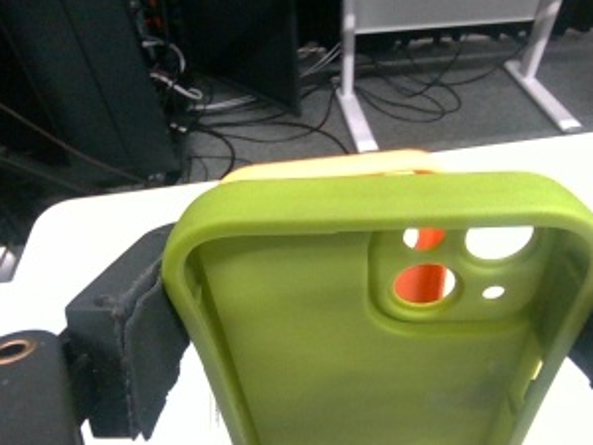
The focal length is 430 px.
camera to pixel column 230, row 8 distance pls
129.2 cm
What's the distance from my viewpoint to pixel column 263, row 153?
148.1 cm
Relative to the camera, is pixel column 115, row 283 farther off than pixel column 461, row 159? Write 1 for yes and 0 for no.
0
